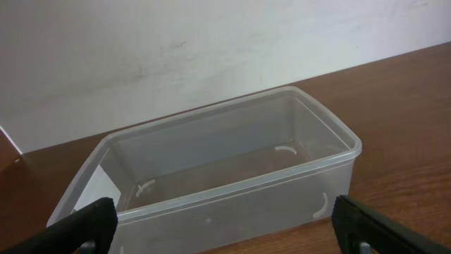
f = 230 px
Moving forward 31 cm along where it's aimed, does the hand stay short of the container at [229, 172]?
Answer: no
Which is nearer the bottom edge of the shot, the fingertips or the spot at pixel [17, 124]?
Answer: the fingertips
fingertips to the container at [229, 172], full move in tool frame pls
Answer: 0.5 cm right, 15.9 cm down, 23.3 cm forward
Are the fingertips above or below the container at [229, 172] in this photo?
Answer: below
